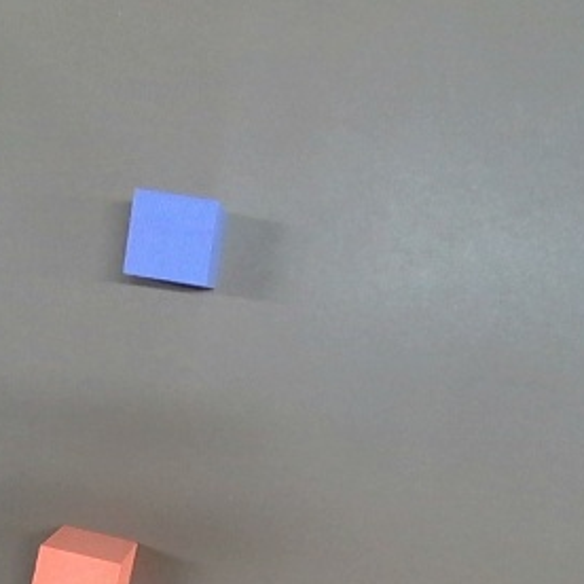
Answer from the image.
Hit the orange block at x=85, y=568 from its right side, as seen in the image: would it move toward the picture's middle?
a: no
b: yes
a
If the image were wrongly displayed as its mirror image, which way would one look from the blue block at x=174, y=246 to find the orange block at x=85, y=568, left or right?
a: left
b: right
b
Measuring in pixels up from the bottom edge of the photo, is the blue block at x=174, y=246 at a lesser height than the orange block at x=85, y=568?
a: yes
b: no
b
